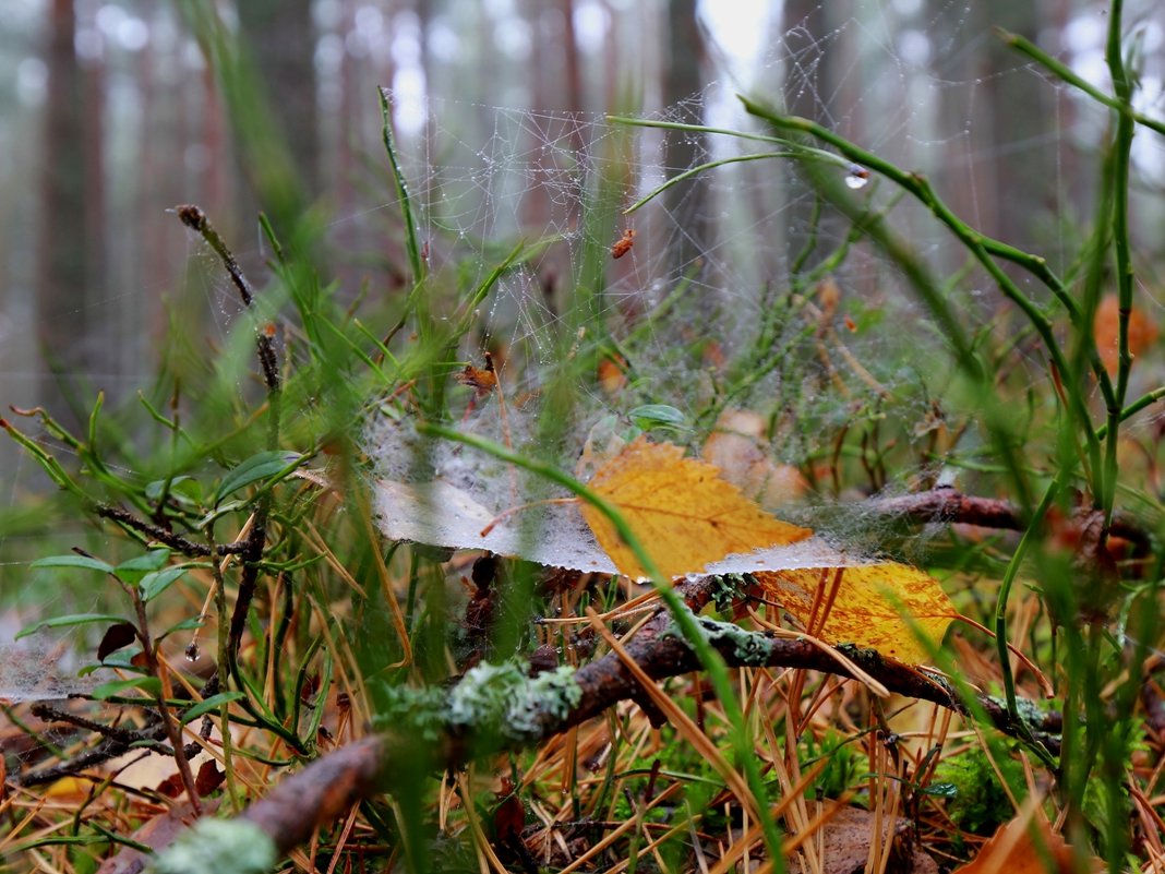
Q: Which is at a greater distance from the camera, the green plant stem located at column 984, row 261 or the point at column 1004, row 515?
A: The point at column 1004, row 515, it's more distant.
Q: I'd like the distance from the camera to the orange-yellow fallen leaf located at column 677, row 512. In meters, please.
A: Around 0.189 m.
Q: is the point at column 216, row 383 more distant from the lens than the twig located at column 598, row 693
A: yep
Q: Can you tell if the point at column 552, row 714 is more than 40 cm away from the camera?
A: nope
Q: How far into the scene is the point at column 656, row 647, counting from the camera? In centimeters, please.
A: 17.0 cm or so.
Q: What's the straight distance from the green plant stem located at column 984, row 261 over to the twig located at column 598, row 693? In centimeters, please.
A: roughly 9.2 cm
